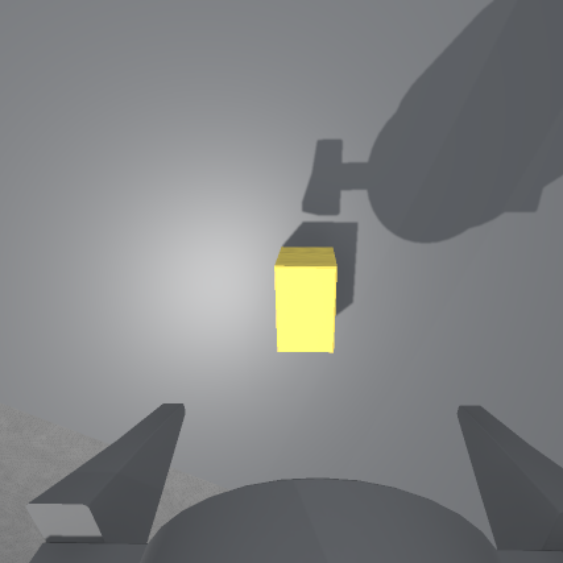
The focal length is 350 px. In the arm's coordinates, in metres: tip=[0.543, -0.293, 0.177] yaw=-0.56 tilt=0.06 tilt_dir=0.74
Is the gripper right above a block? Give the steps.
Block: at (305, 298)
Where the gripper would land: (317, 306)
Error right in the image ≈ -0.007 m
Error up in the image ≈ 0.005 m
Image right, in the arm's axes = (cos(yaw), sin(yaw)) = (cos(-0.56), sin(-0.56)) = (0.847, -0.531)
Image up, in the arm's axes = (-sin(yaw), cos(yaw)) = (0.531, 0.847)
Move = error right · image right + error up · image up = -0.007 · (0.847, -0.531) + 0.005 · (0.531, 0.847) = (-0.003, 0.008) m
Target = tip + move = (0.543, -0.293) + (-0.003, 0.008) = (0.540, -0.285) m
Distance to move = √((-0.003)² + 0.008²) = 0.009 m
Lined up (within 0.02 m)? 0.009 < 0.02, so yes
